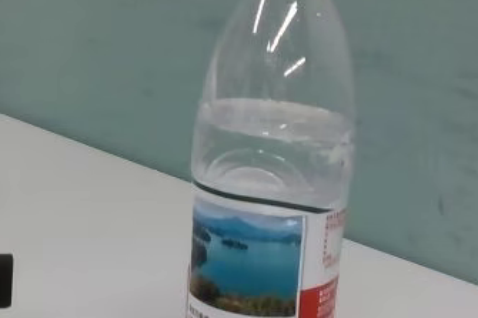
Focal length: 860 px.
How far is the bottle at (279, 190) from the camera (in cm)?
32.7
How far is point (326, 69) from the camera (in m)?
0.318
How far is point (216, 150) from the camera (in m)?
0.321
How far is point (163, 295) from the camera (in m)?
0.553
